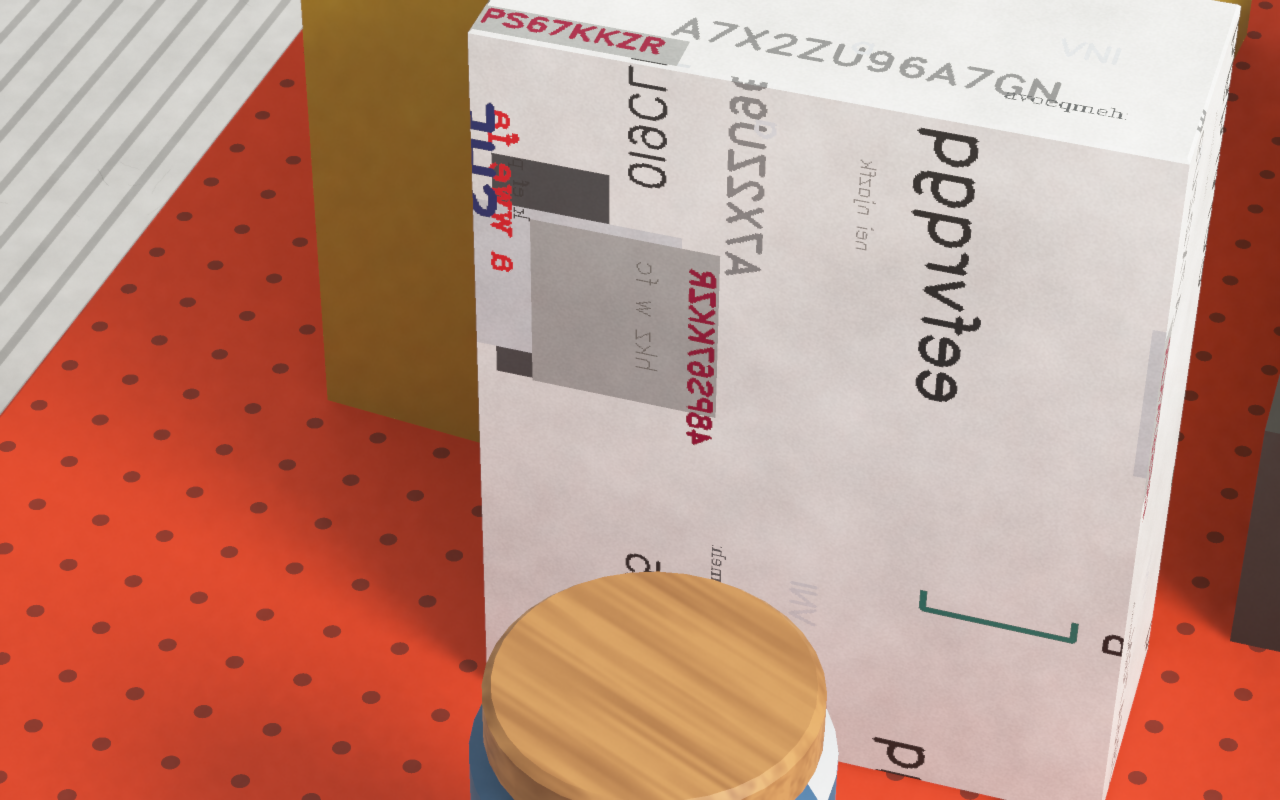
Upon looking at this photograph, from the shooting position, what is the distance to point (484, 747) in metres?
0.720

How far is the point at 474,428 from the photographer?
965 mm

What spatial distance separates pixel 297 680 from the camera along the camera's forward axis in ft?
2.924

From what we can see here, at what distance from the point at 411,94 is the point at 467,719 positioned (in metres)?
0.169

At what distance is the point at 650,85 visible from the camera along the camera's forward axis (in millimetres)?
753

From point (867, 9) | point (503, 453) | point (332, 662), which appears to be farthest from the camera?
point (332, 662)

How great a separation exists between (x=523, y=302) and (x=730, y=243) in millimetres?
59

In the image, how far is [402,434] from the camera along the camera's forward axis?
97.1 cm

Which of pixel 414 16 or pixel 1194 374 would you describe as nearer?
pixel 414 16

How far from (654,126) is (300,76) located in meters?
0.376

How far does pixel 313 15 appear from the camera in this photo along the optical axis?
895mm

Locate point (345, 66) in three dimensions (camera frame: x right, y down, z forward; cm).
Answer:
(-8.0, -9.1, 90.2)

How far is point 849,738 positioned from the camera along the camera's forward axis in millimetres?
862

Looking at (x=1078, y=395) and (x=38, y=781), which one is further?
(x=38, y=781)

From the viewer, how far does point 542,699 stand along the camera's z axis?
0.708 m

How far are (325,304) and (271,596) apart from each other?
9.3 cm

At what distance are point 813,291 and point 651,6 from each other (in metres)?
0.076

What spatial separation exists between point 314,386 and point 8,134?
171.9cm

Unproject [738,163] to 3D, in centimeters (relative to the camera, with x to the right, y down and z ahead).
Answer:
(2.3, -5.4, 75.9)

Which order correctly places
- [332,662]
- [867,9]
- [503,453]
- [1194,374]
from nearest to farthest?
1. [867,9]
2. [503,453]
3. [332,662]
4. [1194,374]

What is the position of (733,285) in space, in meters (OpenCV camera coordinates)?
(0.022, -0.027, 0.781)

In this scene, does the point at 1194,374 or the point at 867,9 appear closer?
the point at 867,9

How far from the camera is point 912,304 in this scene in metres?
0.768
